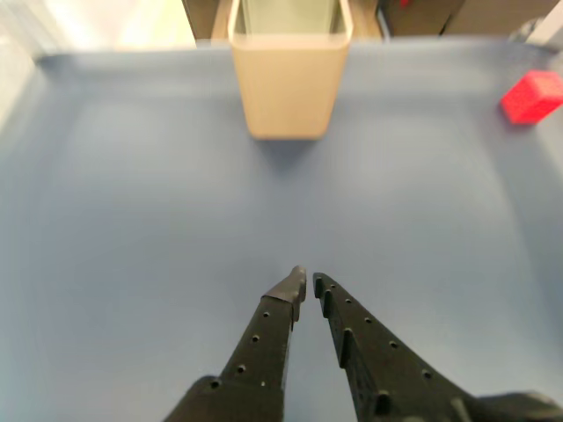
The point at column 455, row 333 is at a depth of 19 centimetres.
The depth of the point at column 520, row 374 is 18 centimetres.
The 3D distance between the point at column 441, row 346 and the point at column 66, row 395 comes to 34 centimetres.
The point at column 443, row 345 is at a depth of 19 centimetres.
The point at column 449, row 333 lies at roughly 20 centimetres from the camera.
